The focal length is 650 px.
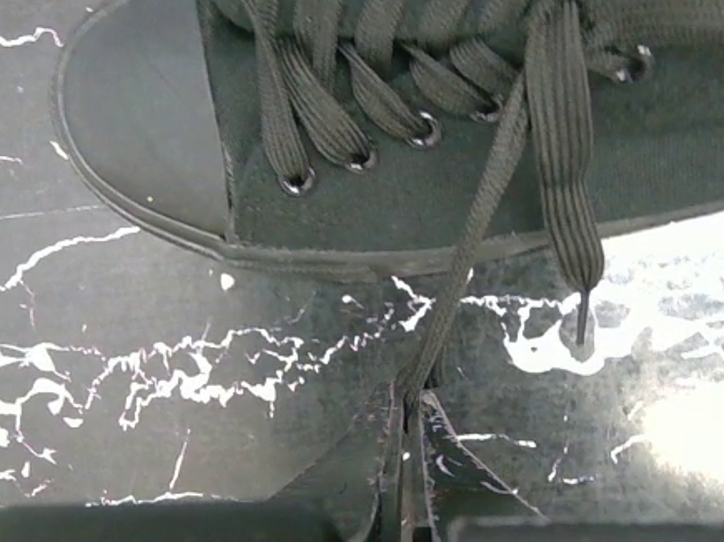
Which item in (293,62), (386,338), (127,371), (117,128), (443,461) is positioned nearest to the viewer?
(443,461)

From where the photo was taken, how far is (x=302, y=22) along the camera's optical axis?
0.148 metres

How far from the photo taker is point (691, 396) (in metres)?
0.176

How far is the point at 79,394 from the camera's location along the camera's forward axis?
0.226 metres

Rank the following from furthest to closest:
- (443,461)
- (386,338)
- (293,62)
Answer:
(386,338) > (293,62) > (443,461)

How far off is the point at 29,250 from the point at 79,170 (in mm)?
64

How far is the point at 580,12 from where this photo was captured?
11.6cm

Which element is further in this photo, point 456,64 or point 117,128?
point 117,128

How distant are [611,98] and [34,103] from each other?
0.186 metres

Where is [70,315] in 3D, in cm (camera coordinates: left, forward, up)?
(9.7, 22.6, -1.5)

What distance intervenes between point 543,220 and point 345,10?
0.066 m

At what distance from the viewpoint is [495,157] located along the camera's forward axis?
13.8cm

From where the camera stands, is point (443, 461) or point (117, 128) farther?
point (117, 128)

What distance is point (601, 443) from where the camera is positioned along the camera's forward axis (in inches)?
7.18

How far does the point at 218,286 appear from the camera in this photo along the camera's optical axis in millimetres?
212

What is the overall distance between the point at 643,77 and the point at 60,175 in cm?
18.4

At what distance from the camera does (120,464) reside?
0.731ft

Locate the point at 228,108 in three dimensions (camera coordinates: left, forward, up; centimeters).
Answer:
(3.1, 16.2, 3.9)

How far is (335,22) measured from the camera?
0.146 metres

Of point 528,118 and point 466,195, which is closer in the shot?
point 528,118

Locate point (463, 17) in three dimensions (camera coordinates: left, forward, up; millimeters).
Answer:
(-21, 134, 51)

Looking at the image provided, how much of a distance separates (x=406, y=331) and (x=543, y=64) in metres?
0.098

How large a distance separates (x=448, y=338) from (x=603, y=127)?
7.9 cm
